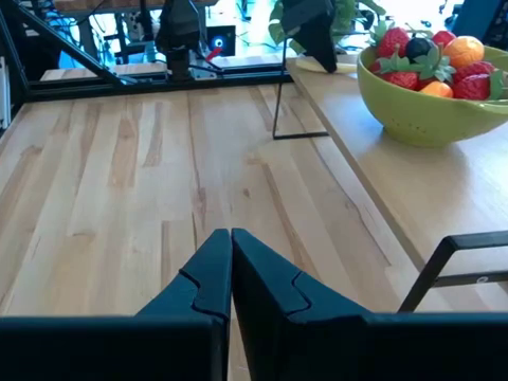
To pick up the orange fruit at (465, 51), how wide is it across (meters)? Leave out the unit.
0.03
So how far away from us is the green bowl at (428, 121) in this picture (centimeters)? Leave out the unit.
29
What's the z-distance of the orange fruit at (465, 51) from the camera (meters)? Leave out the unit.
0.29
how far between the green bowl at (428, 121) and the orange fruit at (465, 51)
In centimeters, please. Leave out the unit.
7
